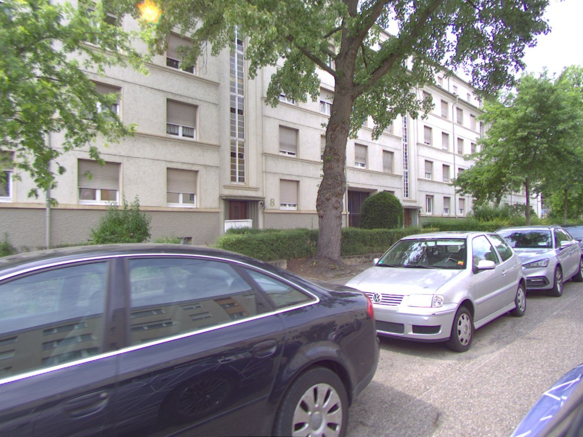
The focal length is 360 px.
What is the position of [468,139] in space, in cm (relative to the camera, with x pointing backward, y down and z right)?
(-3918, -799, 1839)

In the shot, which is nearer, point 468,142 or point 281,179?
point 281,179

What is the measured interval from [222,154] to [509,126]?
16946mm

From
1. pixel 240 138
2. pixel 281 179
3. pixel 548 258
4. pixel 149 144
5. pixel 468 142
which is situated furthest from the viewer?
pixel 468 142

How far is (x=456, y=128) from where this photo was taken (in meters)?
37.0

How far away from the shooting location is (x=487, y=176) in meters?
23.9

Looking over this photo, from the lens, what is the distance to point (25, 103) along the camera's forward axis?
483 cm

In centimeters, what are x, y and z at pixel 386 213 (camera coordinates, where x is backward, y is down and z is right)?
(-1721, -24, 436)

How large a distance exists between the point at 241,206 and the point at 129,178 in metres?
6.22

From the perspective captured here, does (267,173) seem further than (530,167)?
No

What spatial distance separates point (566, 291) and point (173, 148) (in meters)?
14.2

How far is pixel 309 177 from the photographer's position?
2199 centimetres

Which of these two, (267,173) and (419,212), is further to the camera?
(419,212)

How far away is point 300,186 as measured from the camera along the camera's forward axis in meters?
21.4

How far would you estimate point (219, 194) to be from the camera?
17.5 meters

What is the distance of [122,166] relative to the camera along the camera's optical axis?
14211mm

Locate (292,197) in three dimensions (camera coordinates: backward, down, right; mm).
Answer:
(-21173, -1193, 1)

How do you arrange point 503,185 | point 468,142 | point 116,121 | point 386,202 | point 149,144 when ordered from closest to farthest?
point 116,121
point 149,144
point 386,202
point 503,185
point 468,142

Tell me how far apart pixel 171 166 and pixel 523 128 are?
63.8 feet

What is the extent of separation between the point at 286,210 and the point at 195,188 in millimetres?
5673

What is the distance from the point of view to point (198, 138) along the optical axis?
659 inches

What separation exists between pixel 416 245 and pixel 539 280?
294 centimetres

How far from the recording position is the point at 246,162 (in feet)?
62.8
